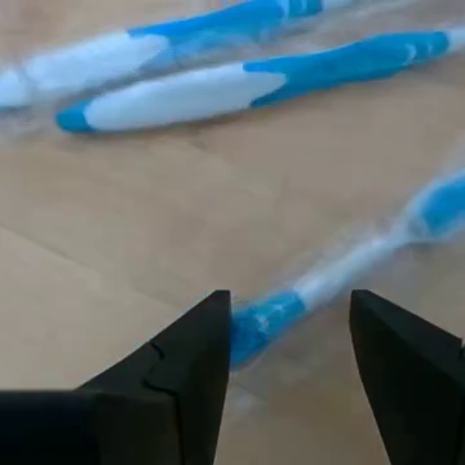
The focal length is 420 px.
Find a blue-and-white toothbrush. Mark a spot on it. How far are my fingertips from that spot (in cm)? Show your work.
Where the fingertips would meet: pixel (290, 304), depth ≈ 10.9 cm
Blue-and-white toothbrush: pixel (102, 60), depth ≈ 12.9 cm
Ahead = object depth − fingertip depth = 12.9 − 10.9 = 2.0 cm
Right of the fingertips ≈ -5.7 cm
Down from the fingertips ≈ -7.3 cm
Total distance = √(ahead² + right² + down²) = √(2.0² + (-5.7)² + (-7.3)²) = 9.5 cm
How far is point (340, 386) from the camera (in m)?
0.11
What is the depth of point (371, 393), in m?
0.09
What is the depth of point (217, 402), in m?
0.08
